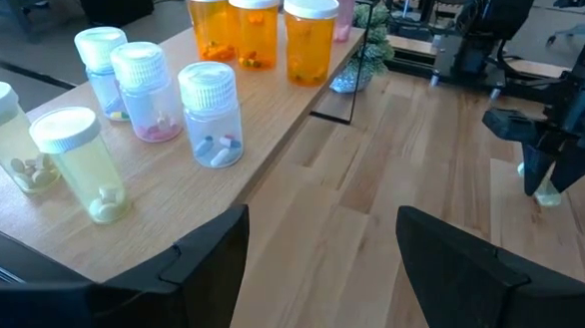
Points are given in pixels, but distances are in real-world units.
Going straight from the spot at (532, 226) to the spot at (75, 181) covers 44 centimetres.
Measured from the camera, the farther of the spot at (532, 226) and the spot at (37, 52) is the spot at (37, 52).
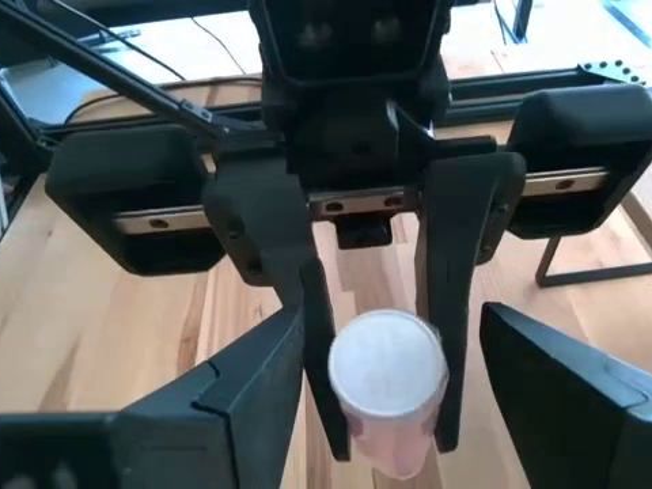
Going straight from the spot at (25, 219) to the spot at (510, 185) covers 52 centimetres.
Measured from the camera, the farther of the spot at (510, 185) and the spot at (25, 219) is the spot at (25, 219).
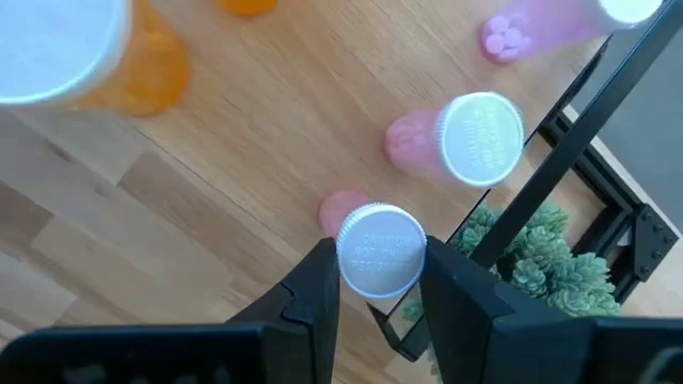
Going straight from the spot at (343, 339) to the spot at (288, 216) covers 22 centimetres.
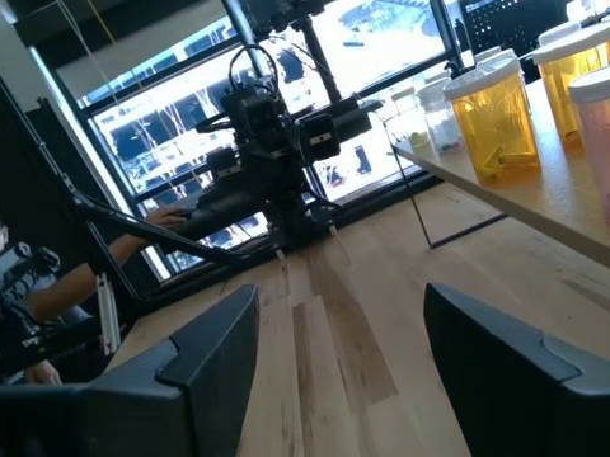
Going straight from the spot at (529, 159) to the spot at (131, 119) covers 310 centimetres.
